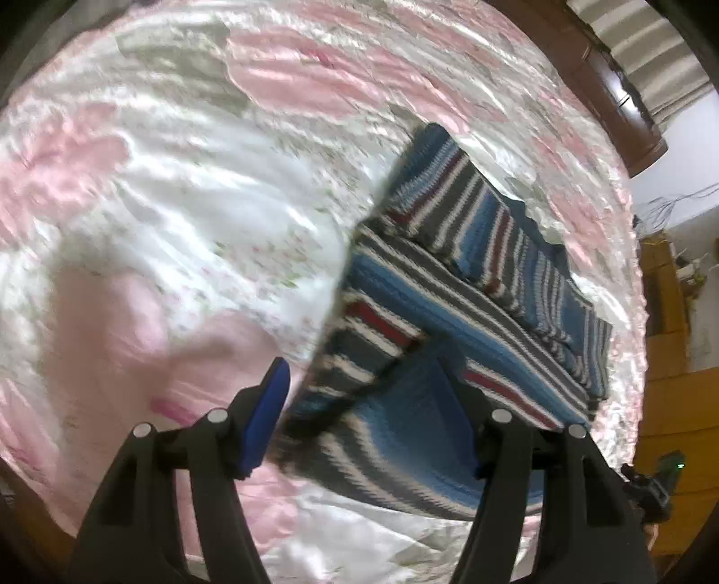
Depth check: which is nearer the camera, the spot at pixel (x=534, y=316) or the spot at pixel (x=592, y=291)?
The spot at pixel (x=534, y=316).
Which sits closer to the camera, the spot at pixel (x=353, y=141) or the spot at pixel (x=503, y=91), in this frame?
The spot at pixel (x=353, y=141).
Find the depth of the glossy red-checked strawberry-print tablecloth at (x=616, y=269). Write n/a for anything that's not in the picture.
n/a
